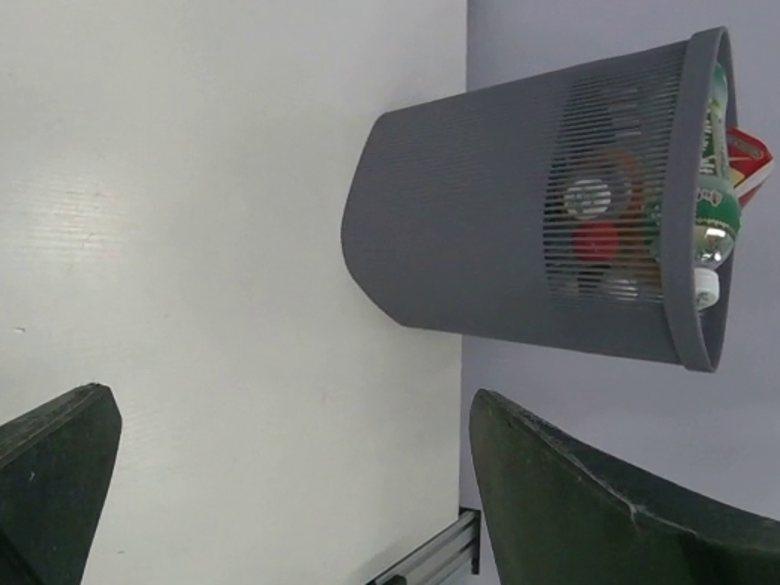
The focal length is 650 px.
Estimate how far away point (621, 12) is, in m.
0.745
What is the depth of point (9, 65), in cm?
36.2
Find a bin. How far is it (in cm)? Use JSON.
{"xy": [477, 215], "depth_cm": 53.0}
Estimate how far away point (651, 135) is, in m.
0.447
